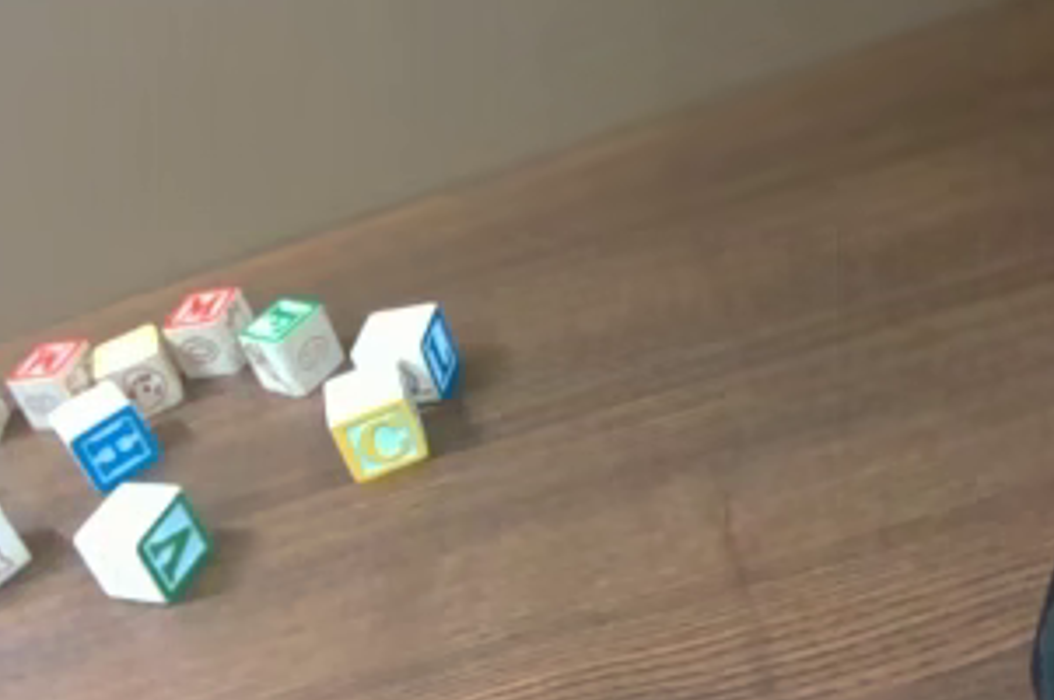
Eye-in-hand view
Seen from the camera, the pale wooden cube seen at [138, 540] lies at a depth of 0.39m.
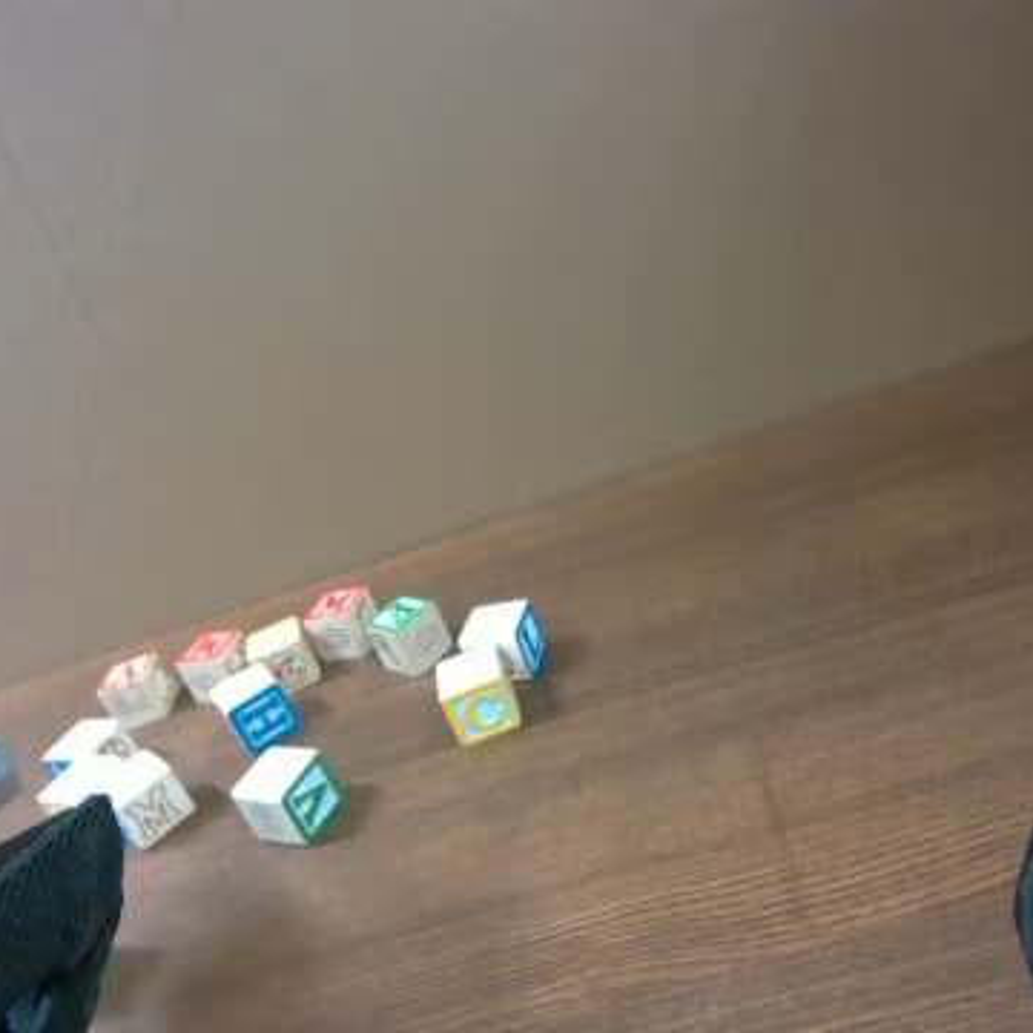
Seen from the camera, the pale bird cube seen at [474, 684] lies at a depth of 0.42m.
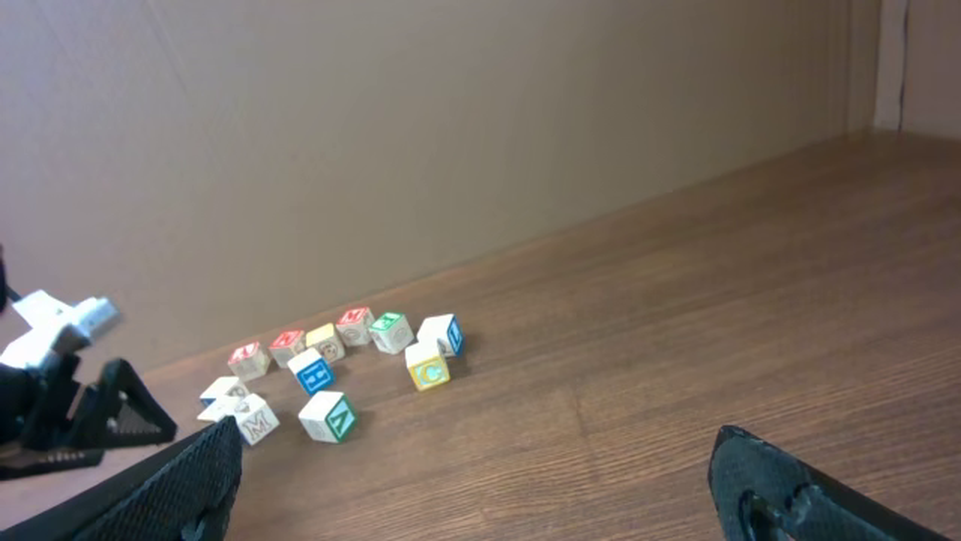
Seen from the camera, the pale wooden cube seen at [392, 332] lies at a depth of 0.49m.
